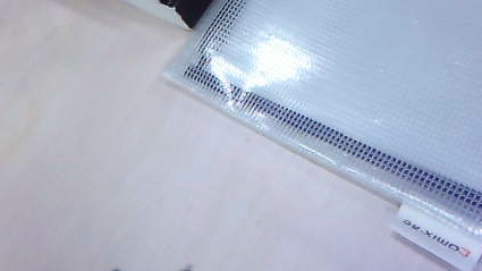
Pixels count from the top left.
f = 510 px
- What does the white tag located at (455, 246) measure across in metres? Just the number.
= 0.015
